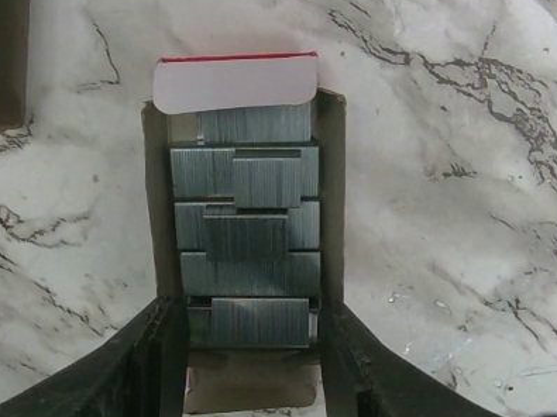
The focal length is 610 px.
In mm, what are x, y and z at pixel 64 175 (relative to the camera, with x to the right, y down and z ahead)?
(-53, -8, 151)

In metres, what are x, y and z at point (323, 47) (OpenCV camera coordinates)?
(0.010, -0.036, 0.139)

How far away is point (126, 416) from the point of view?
3.44 inches

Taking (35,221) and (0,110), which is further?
(35,221)

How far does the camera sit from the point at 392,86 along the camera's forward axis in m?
0.142

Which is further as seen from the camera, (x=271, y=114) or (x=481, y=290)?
(x=481, y=290)

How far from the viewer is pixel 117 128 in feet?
0.481

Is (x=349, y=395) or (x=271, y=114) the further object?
(x=271, y=114)

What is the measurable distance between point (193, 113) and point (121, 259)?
0.046m

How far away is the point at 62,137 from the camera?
148 mm

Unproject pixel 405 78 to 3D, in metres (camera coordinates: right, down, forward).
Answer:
(0.029, -0.030, 0.141)

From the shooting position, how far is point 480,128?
0.474 feet

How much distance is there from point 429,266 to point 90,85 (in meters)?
0.095

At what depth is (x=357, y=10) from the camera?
5.36 inches

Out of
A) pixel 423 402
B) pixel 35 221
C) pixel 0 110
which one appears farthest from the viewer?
pixel 35 221

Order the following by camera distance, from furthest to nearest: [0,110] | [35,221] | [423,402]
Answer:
[35,221]
[0,110]
[423,402]

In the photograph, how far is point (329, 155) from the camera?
144mm

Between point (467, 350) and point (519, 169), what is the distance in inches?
2.04

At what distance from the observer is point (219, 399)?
164mm

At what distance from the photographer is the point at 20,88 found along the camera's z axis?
0.140 metres

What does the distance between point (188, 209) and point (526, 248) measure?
0.085 meters

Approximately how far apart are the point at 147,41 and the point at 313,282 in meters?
0.068

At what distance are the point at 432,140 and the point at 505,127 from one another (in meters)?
0.017
